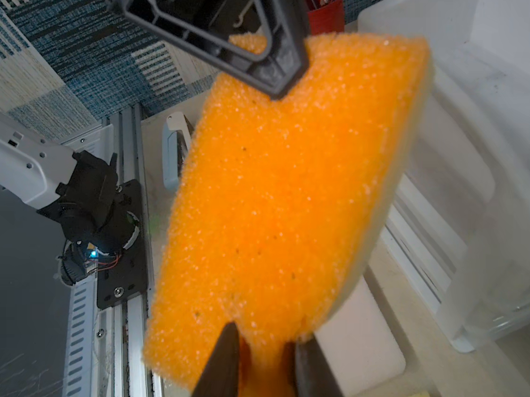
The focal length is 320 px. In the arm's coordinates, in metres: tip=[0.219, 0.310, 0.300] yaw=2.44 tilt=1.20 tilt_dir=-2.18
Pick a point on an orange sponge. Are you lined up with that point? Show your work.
Orange sponge: at (292, 169)
Spot straight below the gripper: (268, 343)
Error right in the image ≈ 0.013 m
Error up in the image ≈ 0.041 m
Image right, in the arm's axes = (cos(yaw), sin(yaw)) = (cos(2.44), sin(2.44)) = (-0.764, 0.645)
Image up, in the arm's axes = (-sin(yaw), cos(yaw)) = (-0.645, -0.764)
Move = error right × image right + error up × image up = 0.013 × (-0.764, 0.645) + 0.041 × (-0.645, -0.764) = (-0.036, -0.023) m
New position = tip + move = (0.219, 0.310) + (-0.036, -0.023) = (0.183, 0.287) m
Length of the move = √((-0.036)² + (-0.023)²) = 0.043 m
Lined up (within 0.02 m)? 0.043 ≥ 0.02, so no
